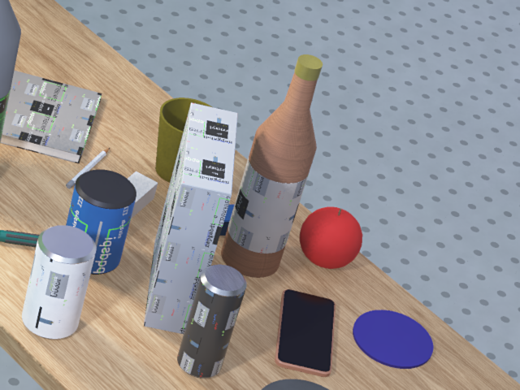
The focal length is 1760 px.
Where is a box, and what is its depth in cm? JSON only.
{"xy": [191, 215], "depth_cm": 197.9}
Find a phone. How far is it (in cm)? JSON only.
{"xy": [305, 333], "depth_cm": 212.5}
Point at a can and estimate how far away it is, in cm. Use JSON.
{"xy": [211, 321], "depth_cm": 197.3}
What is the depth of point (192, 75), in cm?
405.8
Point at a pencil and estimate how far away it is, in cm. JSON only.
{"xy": [88, 167], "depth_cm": 228.6}
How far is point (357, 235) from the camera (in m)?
2.218
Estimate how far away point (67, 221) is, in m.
2.112
